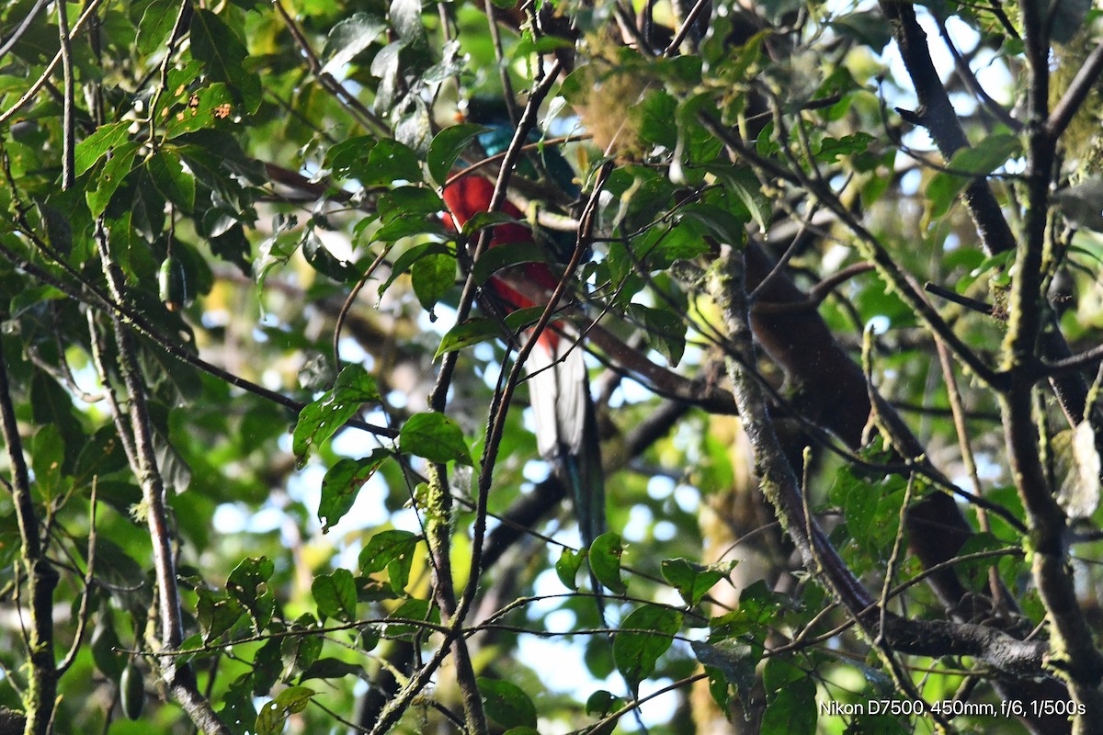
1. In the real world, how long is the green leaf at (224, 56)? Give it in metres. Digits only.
0.08
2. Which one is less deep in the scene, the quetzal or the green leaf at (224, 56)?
green leaf
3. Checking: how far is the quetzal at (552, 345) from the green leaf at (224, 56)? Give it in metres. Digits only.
0.61
